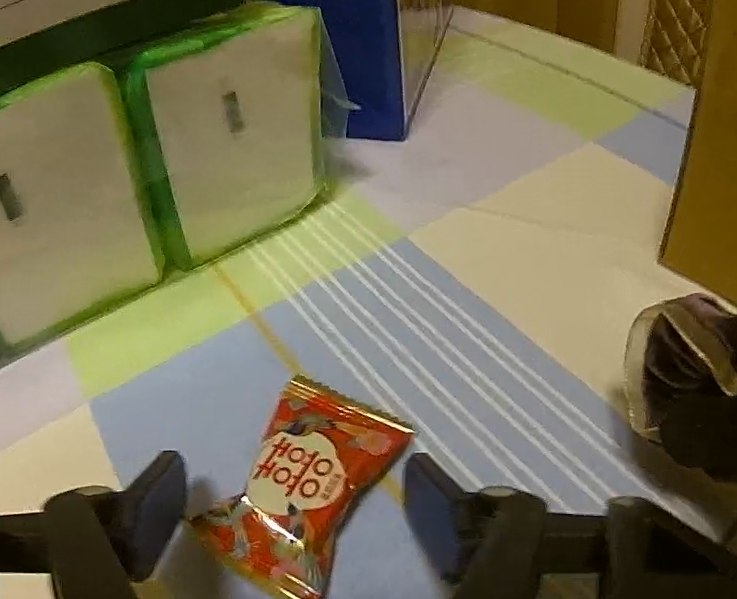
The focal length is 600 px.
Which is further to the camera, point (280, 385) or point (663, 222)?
point (663, 222)

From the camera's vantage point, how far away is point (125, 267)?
0.22 meters

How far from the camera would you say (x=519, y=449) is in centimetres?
17.9

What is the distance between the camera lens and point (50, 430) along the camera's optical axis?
18.4 centimetres

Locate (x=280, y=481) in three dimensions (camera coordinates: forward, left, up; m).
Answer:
(0.153, 0.023, -0.048)

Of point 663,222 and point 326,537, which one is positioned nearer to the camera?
point 326,537

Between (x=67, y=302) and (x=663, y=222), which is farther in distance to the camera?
(x=663, y=222)

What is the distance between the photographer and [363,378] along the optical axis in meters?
0.20

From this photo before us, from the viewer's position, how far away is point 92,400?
194 millimetres

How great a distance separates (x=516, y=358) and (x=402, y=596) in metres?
0.09

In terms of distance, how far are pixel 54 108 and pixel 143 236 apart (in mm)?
65

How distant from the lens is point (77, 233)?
0.20 meters

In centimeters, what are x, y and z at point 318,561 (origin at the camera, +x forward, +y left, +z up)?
(14.3, 1.1, -6.6)

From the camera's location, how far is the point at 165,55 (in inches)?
7.52

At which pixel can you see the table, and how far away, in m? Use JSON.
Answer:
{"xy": [473, 322], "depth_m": 0.219}

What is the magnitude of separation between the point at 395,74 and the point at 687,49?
0.64 metres

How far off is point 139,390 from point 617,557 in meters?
0.17

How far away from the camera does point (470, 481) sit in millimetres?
171
